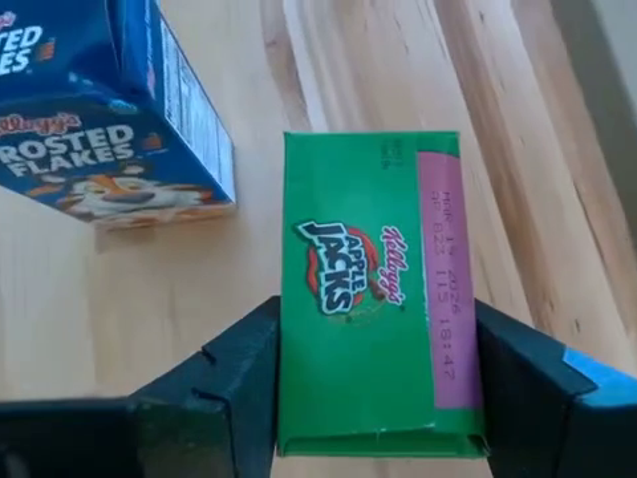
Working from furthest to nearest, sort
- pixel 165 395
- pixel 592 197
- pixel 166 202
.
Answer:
pixel 592 197 > pixel 166 202 > pixel 165 395

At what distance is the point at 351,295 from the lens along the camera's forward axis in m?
0.088

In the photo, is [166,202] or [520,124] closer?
[166,202]

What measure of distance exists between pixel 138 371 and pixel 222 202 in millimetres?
94

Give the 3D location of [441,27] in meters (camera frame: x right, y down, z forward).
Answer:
(0.072, -0.124, 0.250)

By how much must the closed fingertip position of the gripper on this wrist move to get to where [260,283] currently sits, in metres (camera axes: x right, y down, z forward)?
(-0.044, 0.004, 0.115)

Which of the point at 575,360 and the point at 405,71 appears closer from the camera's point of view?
the point at 575,360

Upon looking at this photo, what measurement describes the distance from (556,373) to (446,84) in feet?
0.691

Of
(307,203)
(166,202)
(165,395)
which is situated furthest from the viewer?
(166,202)

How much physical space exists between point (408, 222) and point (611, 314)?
17.9cm

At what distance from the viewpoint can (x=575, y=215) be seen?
0.221 metres

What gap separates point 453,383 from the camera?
8.2 centimetres

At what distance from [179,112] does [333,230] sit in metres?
0.086

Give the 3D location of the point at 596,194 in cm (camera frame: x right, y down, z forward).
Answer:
(14.9, -2.4, 22.3)

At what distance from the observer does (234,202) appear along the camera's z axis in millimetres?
220

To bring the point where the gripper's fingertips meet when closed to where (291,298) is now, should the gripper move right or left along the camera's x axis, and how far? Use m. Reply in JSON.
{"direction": "left", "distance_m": 0.021}

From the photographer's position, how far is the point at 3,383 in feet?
0.721

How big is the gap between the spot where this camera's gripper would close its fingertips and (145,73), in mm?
94

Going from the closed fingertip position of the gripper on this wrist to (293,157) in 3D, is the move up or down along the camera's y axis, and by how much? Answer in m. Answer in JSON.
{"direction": "up", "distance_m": 0.037}

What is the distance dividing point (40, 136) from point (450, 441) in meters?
0.139

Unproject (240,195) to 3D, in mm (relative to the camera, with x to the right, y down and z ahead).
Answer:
(-41, -23, 234)

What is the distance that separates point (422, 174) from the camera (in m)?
0.094

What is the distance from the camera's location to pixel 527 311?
8.38 inches

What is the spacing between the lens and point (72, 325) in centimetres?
22.4

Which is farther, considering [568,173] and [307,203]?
[568,173]

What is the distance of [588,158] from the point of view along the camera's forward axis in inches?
8.95

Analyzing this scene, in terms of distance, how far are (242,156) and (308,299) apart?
0.166m
